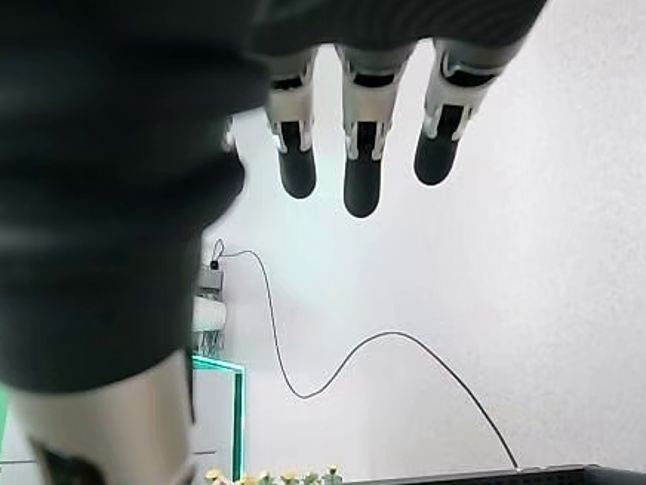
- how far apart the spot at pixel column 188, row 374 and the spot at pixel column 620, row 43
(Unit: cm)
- 93.3 centimetres
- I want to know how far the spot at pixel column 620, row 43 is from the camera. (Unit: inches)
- 31.5 inches
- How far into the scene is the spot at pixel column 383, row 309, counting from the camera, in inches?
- 48.1 inches
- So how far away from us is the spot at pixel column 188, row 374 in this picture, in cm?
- 7.3 centimetres
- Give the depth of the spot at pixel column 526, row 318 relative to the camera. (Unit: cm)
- 83.2 centimetres
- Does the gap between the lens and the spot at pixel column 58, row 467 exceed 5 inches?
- no
